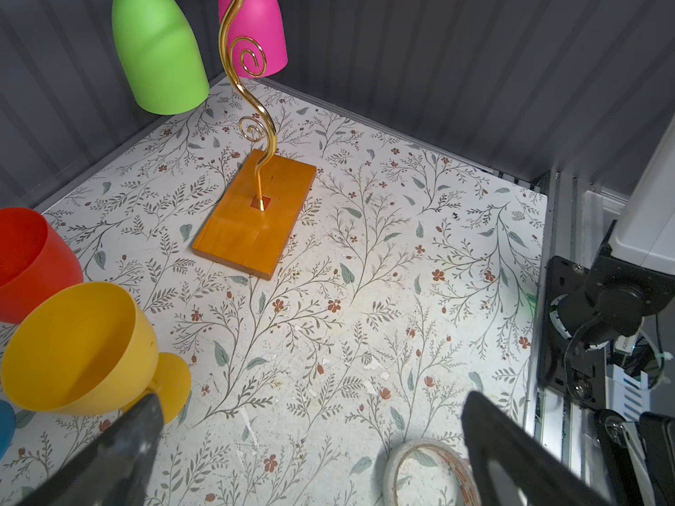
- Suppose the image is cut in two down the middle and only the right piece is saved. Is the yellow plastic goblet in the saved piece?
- no
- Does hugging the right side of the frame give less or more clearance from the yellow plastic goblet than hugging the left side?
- more
